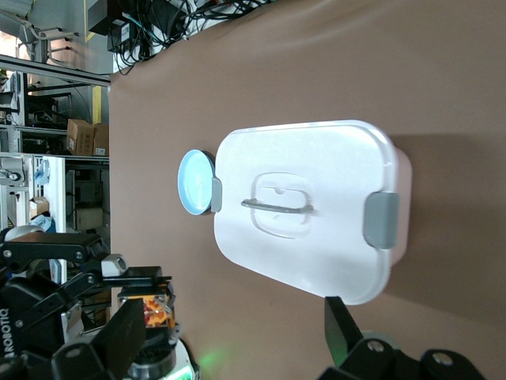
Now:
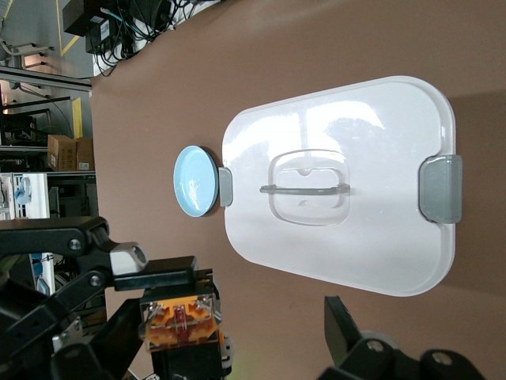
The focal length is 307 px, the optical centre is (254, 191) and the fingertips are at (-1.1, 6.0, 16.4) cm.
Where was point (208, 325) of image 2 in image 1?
[161, 315]
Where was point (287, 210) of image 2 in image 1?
[264, 221]
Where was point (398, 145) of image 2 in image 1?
[352, 179]
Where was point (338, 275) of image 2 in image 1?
[301, 281]
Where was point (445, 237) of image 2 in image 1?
[381, 259]
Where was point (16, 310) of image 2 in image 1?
[39, 293]
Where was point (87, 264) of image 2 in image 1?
[86, 268]
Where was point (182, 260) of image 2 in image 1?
[150, 269]
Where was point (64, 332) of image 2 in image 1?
[69, 310]
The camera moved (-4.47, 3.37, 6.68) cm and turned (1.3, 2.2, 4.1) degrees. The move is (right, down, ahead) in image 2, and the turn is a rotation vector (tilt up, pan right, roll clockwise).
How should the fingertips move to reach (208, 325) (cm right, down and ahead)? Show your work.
In image 1: (161, 315)
Lens distortion: small
Without the rotation = (161, 315) rotated by (-1.3, -2.2, -4.1) degrees = (157, 332)
Disparity in x = 157 - 208 = -51 px
Pixels from centre = 157 - 254 = -97 px
Depth = (focal length * move right - pixels from centre * move ahead) / disparity = (307 * (-4.47) - (-97) * 6.68) / (-51) = (-1372.29 - (-647.96)) / (-51) = -724.33 / (-51) = 14.2 cm
Right of the camera = (x - centre x) * depth / focal length = (208 - 254) * 14.2 / 307 = -2.1 cm
Down from the camera = (y - centre y) * depth / focal length = (325 - 191) * 14.2 / 307 = 6.2 cm
Offset = (right, down, depth) - fingertips = (-2.1, 6.2, 14.2) - (-1.1, 6.0, 16.4) = (-1.0, 0.2, -2.2) cm
Between the fingers? yes
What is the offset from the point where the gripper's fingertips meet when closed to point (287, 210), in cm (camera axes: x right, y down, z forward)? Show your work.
In image 1: (264, 221)
Lens distortion: small
Without the rotation = (264, 221) rotated by (-1.3, -2.2, -4.1) degrees = (255, 228)
Disparity in x = 255 - 287 = -32 px
Pixels from centre = 255 - 254 = 1 px
Depth = (focal length * move right - pixels from centre * move ahead) / disparity = (307 * (-4.47) - 1 * 6.68) / (-32) = (-1372.29 - 6.68) / (-32) = -1378.97 / (-32) = 43.1 cm
Right of the camera = (x - centre x) * depth / focal length = (287 - 254) * 43.1 / 307 = 4.6 cm
Down from the camera = (y - centre y) * depth / focal length = (210 - 191) * 43.1 / 307 = 2.7 cm
Offset = (right, down, depth) - fingertips = (4.6, 2.7, 43.1) - (-1.1, 6.0, 16.4) = (5.7, -3.3, 26.7) cm
Between the fingers? no
